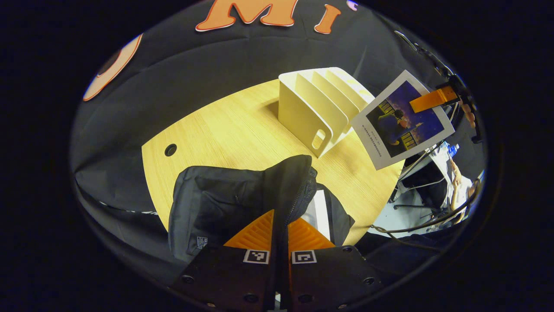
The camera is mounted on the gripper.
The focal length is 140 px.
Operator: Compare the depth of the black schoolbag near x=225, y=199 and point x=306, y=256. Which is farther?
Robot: black schoolbag near x=225, y=199
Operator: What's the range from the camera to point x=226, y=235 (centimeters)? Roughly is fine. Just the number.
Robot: 28
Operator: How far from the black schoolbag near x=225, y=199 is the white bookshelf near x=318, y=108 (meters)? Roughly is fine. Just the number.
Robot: 0.43
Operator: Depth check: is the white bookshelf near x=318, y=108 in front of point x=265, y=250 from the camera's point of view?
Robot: no
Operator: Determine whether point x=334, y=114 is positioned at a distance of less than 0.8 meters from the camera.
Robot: yes
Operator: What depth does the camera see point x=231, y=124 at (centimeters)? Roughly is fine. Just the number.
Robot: 50
